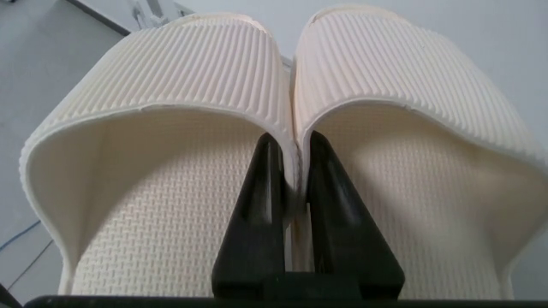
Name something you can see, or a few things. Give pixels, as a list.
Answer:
- slippers (171, 103)

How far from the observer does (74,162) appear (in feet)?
0.558
